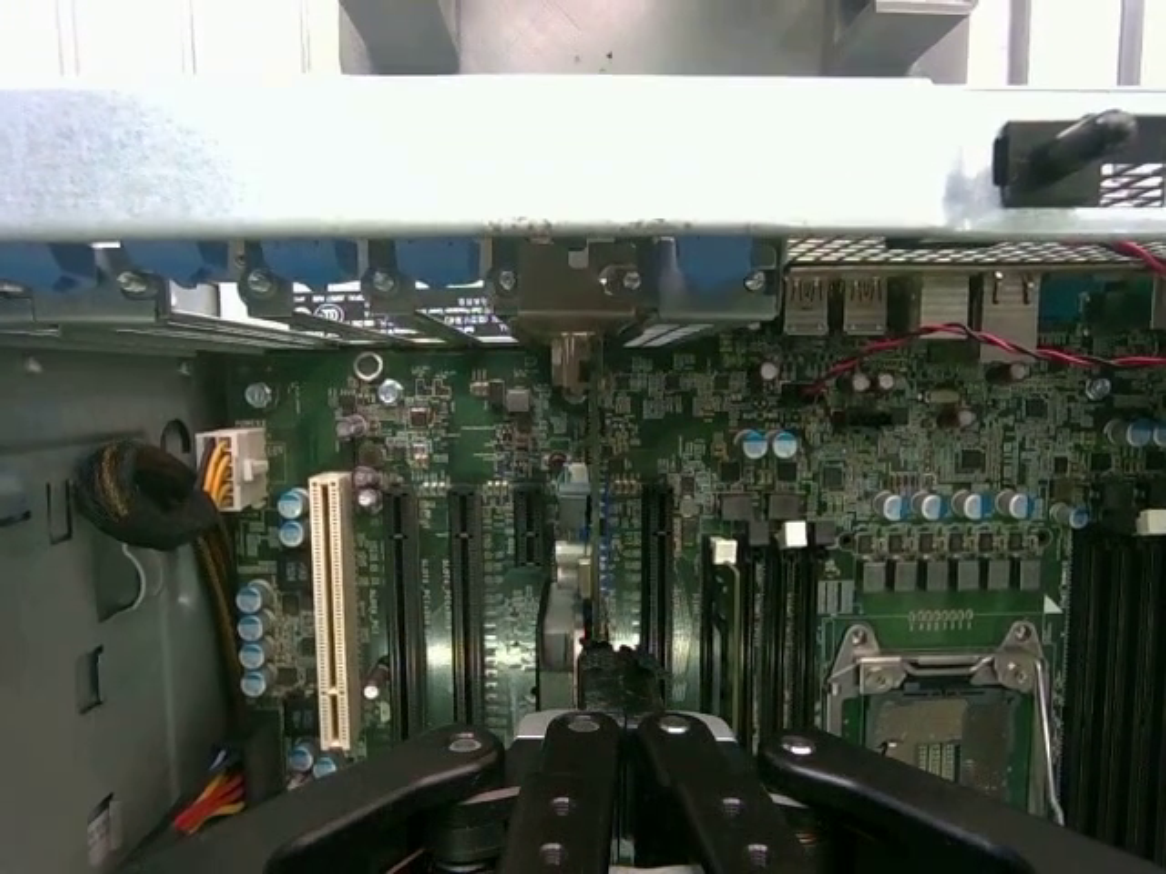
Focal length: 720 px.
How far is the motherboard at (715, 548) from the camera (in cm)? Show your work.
True size ≈ 27.3 cm
Endpoints: (238, 528), (1072, 564)
Apparent size = √((1072 − 238)² + (564 − 528)²) = 835 px
Depth = focal length × true size ÷ apparent size = 720 × 27.3 ÷ 835 = 23.5 cm
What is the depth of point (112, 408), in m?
0.18
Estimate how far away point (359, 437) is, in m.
0.23
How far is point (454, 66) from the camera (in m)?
0.23
